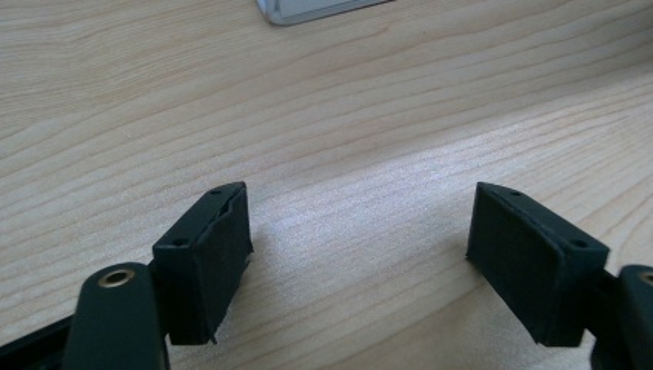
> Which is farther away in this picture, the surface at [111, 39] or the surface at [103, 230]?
the surface at [111, 39]
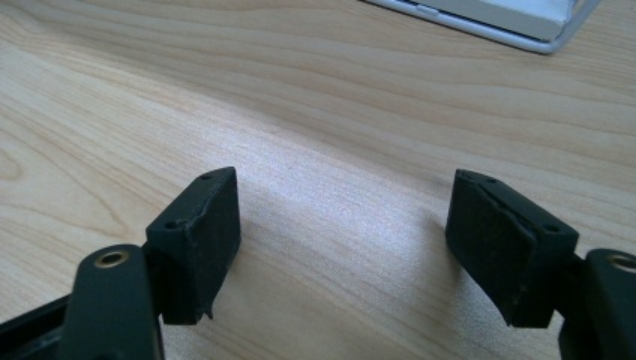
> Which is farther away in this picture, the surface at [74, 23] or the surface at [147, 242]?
the surface at [74, 23]
